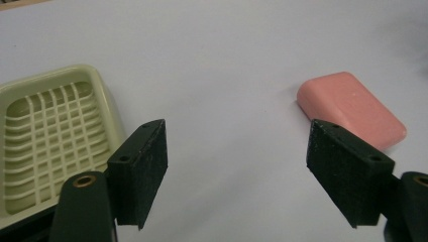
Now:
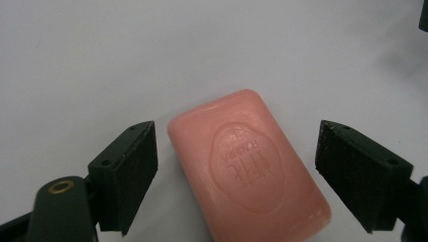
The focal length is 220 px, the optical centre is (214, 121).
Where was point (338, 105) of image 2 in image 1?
[396, 93]
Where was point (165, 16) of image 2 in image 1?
[277, 38]
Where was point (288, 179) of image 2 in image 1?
[379, 111]
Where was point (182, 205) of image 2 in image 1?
[307, 132]
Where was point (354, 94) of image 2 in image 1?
[406, 88]
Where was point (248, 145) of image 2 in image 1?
[354, 95]
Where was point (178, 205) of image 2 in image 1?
[305, 132]
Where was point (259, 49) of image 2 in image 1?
[339, 60]
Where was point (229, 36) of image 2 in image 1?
[319, 51]
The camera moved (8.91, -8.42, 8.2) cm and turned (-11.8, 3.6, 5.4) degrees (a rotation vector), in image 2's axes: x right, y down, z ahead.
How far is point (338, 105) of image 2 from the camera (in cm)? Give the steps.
Same point in image 1: (396, 93)
Lens distortion: small
With the camera's turn undone = (396, 93) rotated by (11.8, -3.6, -5.4) degrees = (378, 31)
Shift in y = 31 - 105 = -74 px
Pixels from centre = 31 - 121 = -90 px
Depth = (focal length * move down - pixels from centre * move ahead) / shift = (220 * (-8.42) - (-90) * 8.2) / (-74) = (-1852.4 - (-738)) / (-74) = -1114.4 / (-74) = 15.1 cm
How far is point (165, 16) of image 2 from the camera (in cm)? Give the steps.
Same point in image 1: (277, 38)
Lens distortion: small
With the camera's turn undone = (277, 38) rotated by (11.8, -3.6, -5.4) degrees = (257, -23)
Shift in x = 257 - 165 = 92 px
Pixels from centre = 257 - 214 = 43 px
Depth = (focal length * move right - pixels from centre * move ahead) / shift = (220 * 8.91 - 43 * 8.2) / 92 = (1960.2 - 352.6) / 92 = 1607.6 / 92 = 17.5 cm
